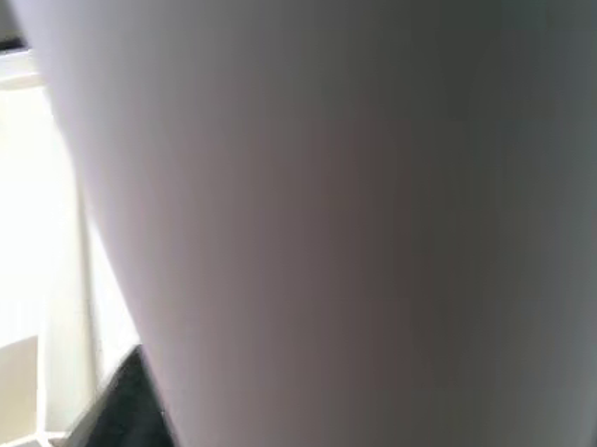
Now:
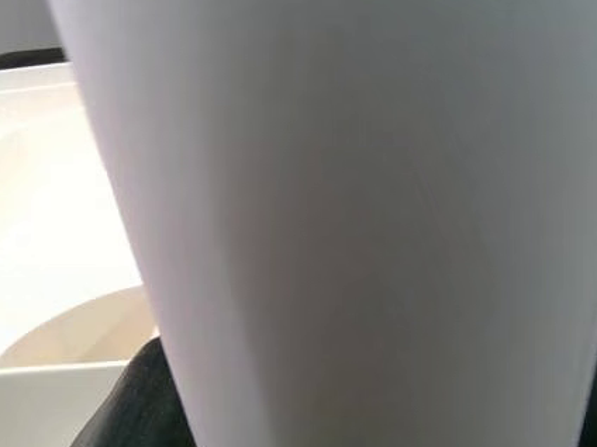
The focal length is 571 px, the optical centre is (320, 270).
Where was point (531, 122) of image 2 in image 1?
[536, 182]
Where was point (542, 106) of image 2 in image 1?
[545, 165]
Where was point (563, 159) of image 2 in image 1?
[554, 209]
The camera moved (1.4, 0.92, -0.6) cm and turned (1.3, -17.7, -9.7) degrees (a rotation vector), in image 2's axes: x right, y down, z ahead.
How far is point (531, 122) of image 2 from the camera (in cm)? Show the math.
In image 1: (536, 182)
Lens distortion: small
Corrected for the turn = (536, 182) rotated by (-1.3, 17.7, 9.7) degrees = (785, 241)
Shift in x = 785 − 531 = 254 px
Pixels from centre = 785 − 320 = 465 px
Depth = (focal length × move right − pixels from centre × move ahead) / shift = (571 × 1.4 − 465 × (-0.6)) / 254 = (799.4 − (-279)) / 254 = 1078.4 / 254 = 4.2 cm
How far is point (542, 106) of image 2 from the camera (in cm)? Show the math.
In image 1: (545, 165)
Lens distortion: small
Corrected for the turn = (545, 165) rotated by (-1.3, 17.7, 9.7) degrees = (802, 223)
Shift in x = 802 − 542 = 260 px
Pixels from centre = 802 − 320 = 482 px
Depth = (focal length × move right − pixels from centre × move ahead) / shift = (571 × 1.4 − 482 × (-0.6)) / 260 = (799.4 − (-289.2)) / 260 = 1088.6 / 260 = 4.2 cm
